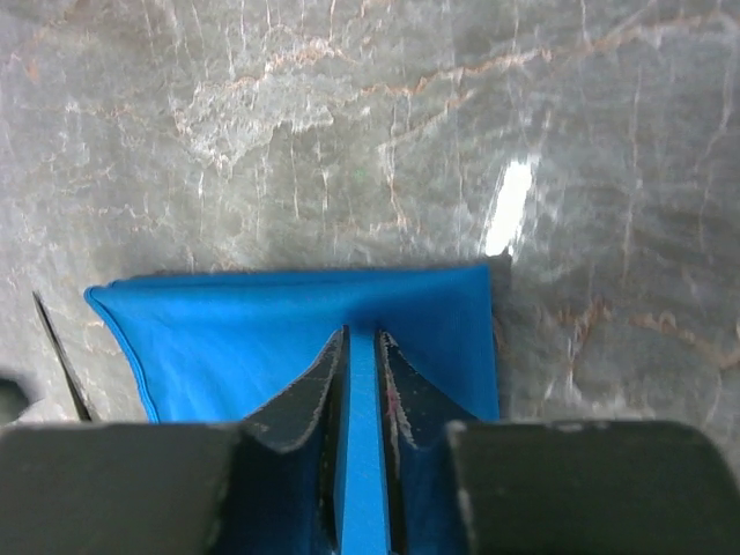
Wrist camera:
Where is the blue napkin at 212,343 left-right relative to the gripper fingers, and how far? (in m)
Roughly 0.073 metres left for the blue napkin at 212,343.
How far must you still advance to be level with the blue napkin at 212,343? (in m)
0.037 metres forward.
